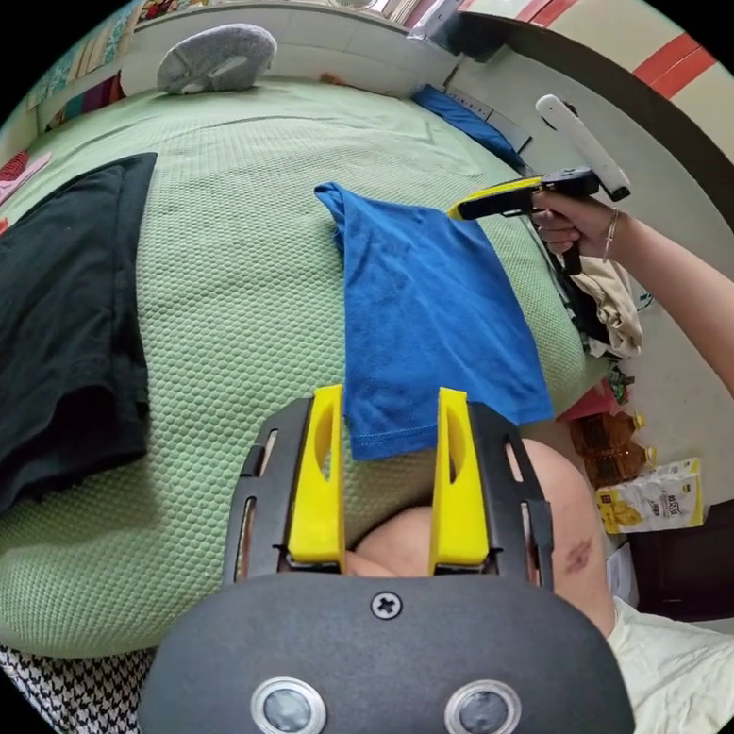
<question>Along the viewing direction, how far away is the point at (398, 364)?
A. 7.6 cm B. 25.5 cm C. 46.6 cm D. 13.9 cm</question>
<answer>B</answer>
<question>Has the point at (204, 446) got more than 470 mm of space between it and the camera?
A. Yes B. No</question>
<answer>B</answer>
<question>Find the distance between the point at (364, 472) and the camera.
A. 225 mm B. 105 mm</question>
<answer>A</answer>
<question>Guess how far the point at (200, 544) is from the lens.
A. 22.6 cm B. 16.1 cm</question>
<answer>B</answer>
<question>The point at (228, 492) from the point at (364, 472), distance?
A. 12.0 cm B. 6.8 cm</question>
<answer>A</answer>
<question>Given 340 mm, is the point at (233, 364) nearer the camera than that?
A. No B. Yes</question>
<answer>B</answer>
